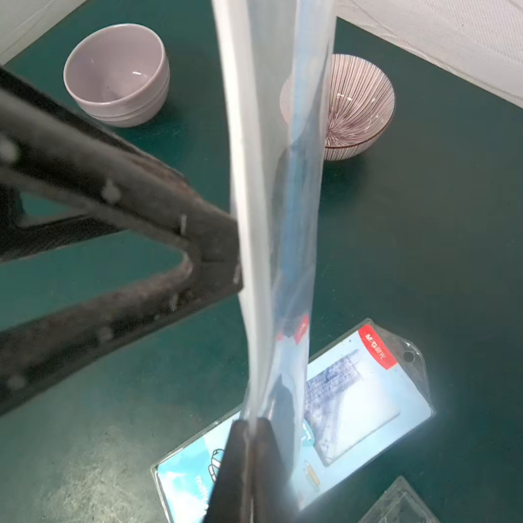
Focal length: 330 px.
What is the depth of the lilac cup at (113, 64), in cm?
41.0
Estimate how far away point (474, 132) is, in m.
0.37
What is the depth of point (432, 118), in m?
0.39
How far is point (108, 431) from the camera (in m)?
0.29
